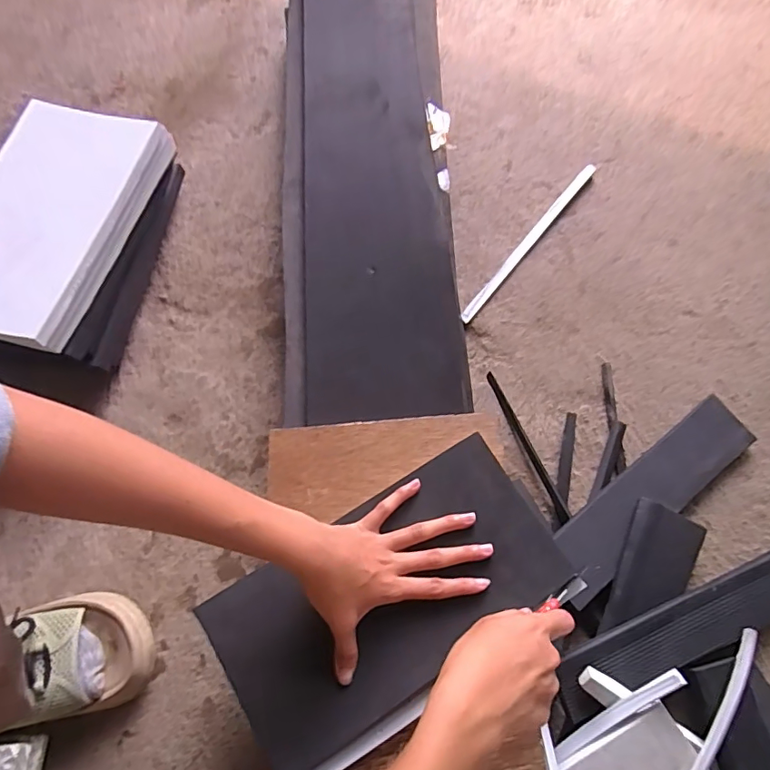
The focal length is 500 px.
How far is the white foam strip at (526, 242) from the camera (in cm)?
63.1
